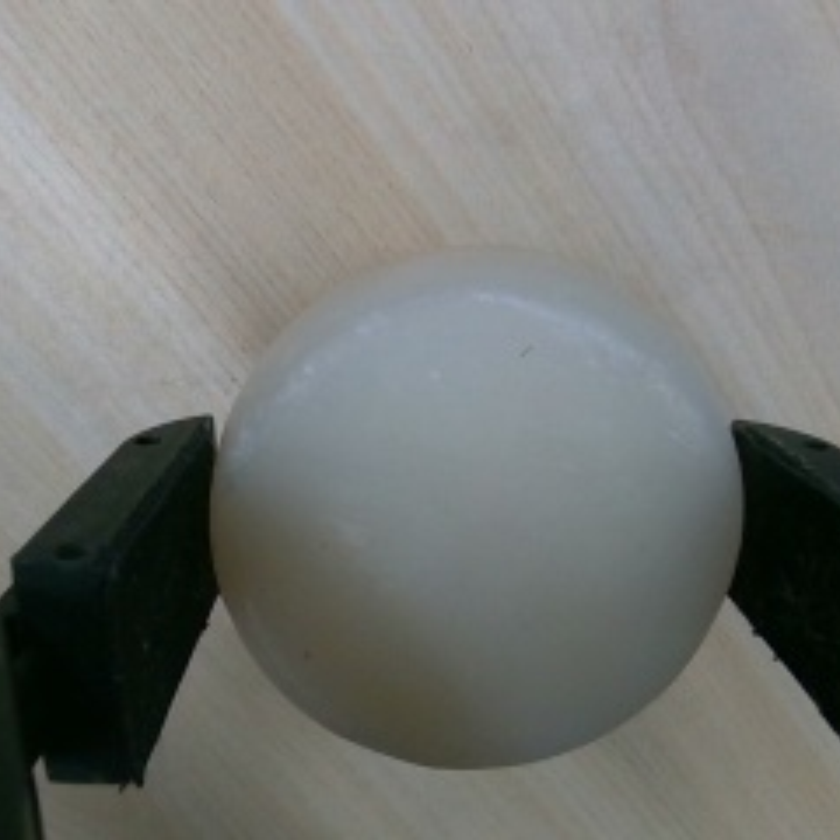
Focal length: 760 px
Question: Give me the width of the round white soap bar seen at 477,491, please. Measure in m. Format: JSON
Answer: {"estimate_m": 0.058}

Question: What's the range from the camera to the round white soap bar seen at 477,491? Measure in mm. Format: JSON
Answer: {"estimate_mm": 78}

